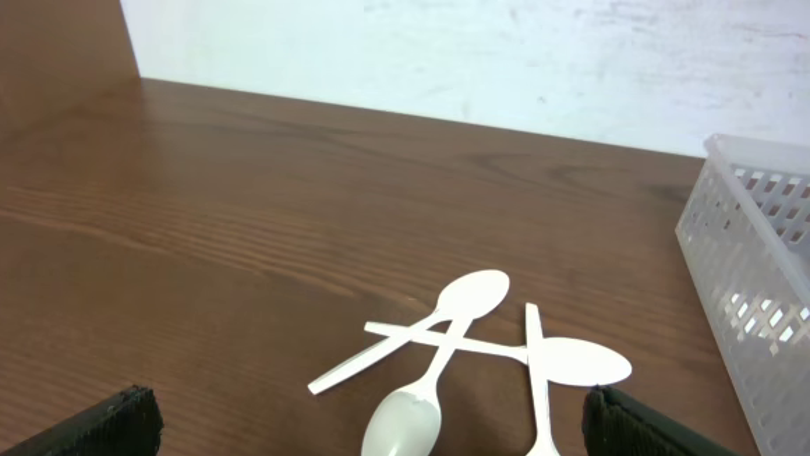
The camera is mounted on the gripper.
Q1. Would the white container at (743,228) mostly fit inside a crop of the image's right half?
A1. yes

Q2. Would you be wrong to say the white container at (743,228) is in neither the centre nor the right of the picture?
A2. yes

